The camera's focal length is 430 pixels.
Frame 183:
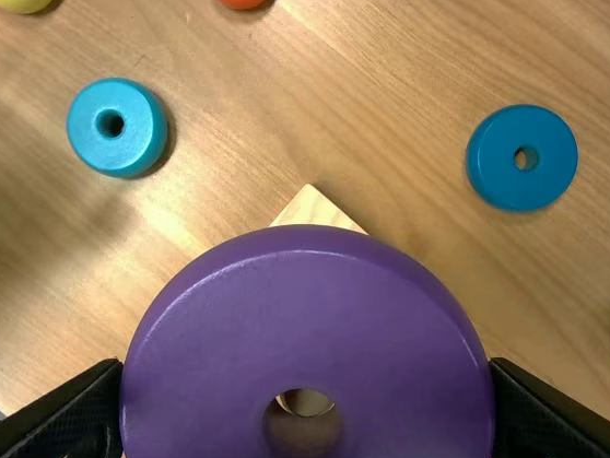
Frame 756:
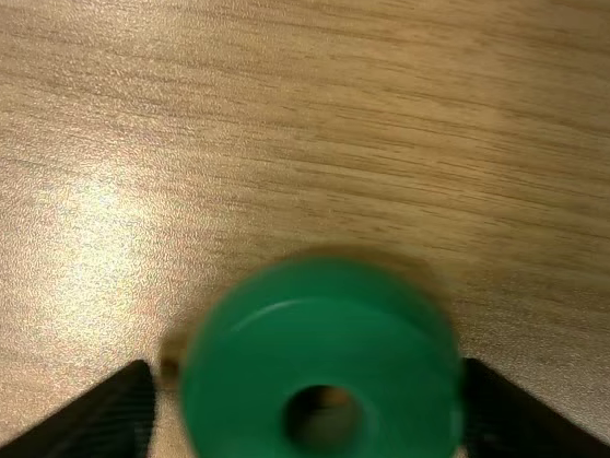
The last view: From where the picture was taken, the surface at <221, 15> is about 84 mm away.
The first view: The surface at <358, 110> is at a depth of 280 mm.
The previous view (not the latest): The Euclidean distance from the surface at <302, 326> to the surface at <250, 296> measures 11 mm.
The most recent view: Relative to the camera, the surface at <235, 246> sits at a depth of 93 mm.
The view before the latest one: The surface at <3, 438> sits 60 mm from the camera.
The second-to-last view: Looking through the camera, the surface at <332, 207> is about 264 mm away.
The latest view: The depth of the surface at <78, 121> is 89 mm.
